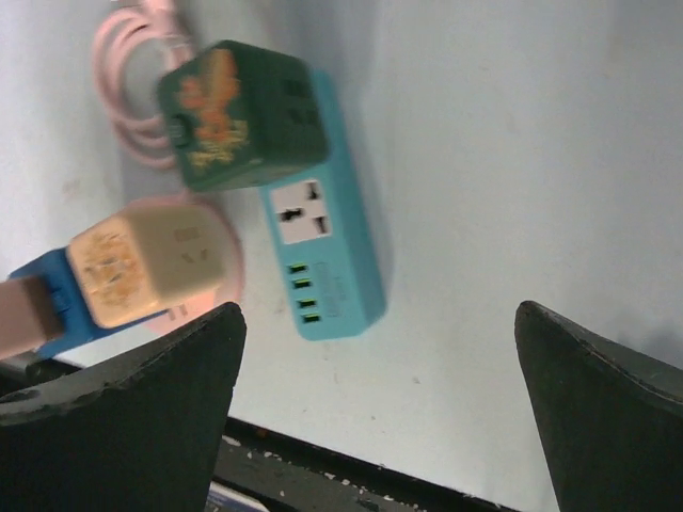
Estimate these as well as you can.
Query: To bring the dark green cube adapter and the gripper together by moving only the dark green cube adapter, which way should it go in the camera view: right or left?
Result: right
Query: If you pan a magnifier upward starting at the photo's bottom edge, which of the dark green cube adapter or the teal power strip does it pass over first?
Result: the teal power strip
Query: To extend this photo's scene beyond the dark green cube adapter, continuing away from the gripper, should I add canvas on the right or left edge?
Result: left
